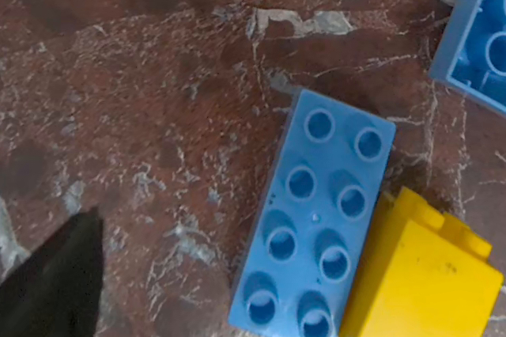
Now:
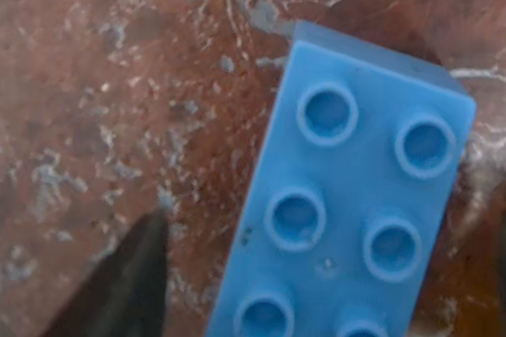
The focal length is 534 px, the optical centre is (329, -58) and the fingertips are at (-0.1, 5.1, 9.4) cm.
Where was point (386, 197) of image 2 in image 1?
[349, 173]
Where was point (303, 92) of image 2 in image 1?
[308, 114]
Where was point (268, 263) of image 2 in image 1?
[285, 210]
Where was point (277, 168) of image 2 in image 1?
[292, 156]
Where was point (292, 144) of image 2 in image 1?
[300, 142]
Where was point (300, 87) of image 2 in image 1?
[305, 111]
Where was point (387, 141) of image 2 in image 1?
[350, 141]
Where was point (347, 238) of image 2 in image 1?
[328, 196]
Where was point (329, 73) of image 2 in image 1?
[320, 105]
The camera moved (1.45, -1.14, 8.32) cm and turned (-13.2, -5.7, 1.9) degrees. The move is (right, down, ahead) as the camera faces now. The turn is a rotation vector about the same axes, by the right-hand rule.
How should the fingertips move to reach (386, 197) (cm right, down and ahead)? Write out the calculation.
Match in image 1: (349, 173)
Lens distortion: small
Corrected for the turn = (349, 173) rotated by (13.2, 5.7, -1.9) degrees = (405, 38)
Disparity in y = 38 - 197 = -159 px
Pixels from centre = 38 - (-58) = 96 px
Depth = (focal length * move down - pixels from centre * move ahead) / disparity = (534 * (-1.14) - 96 * 8.32) / (-159) = (-608.76 - 798.72) / (-159) = -1407.48 / (-159) = 8.9 cm
Right of the camera ~ 0.9 cm
Down from the camera ~ 4.0 cm
Offset = (right, down, depth) - fingertips = (0.9, 4.0, 8.9) - (-0.1, 5.1, 9.4) = (1.0, -1.1, -0.5) cm
Between the fingers? maybe
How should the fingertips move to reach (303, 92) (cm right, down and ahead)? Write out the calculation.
Match in image 1: (308, 114)
Lens distortion: small, but non-square pixels can throw off triangulation
Depth ~ 8.4 cm
Right of the camera ~ -0.4 cm
Down from the camera ~ 2.2 cm
Offset = (right, down, depth) - fingertips = (-0.4, 2.2, 8.4) - (-0.1, 5.1, 9.4) = (-0.3, -2.9, -1.0) cm
Between the fingers? no
